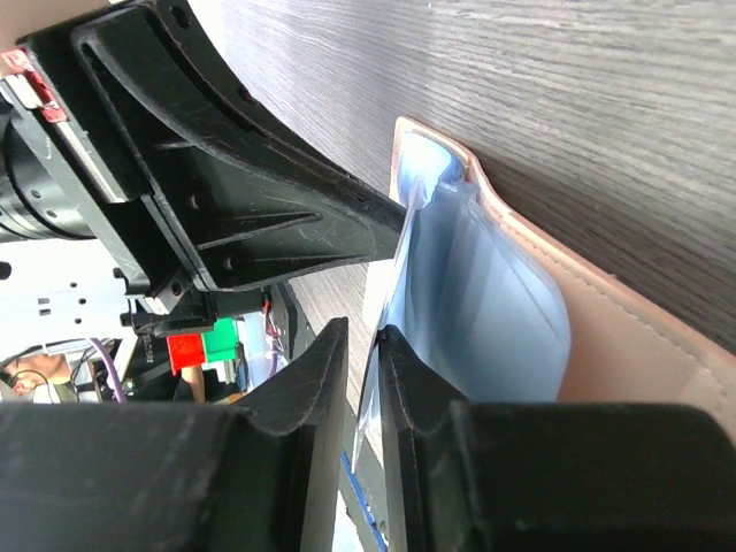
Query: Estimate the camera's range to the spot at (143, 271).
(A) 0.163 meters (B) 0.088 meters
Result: (A)
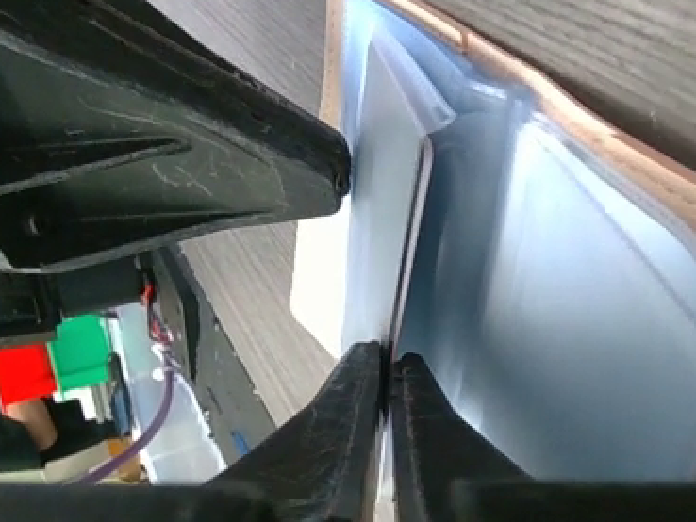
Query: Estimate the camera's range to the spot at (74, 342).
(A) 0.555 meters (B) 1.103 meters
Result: (B)
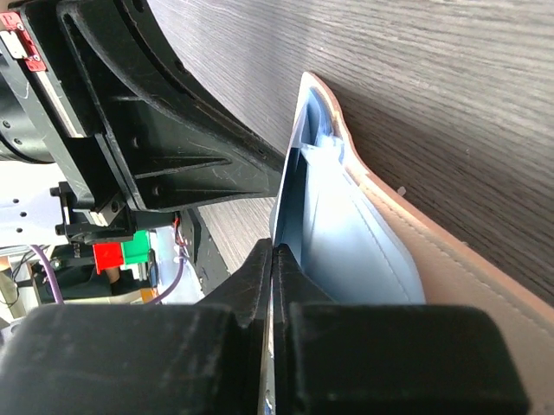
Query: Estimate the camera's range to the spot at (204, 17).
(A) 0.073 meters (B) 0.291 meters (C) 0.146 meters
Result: (B)
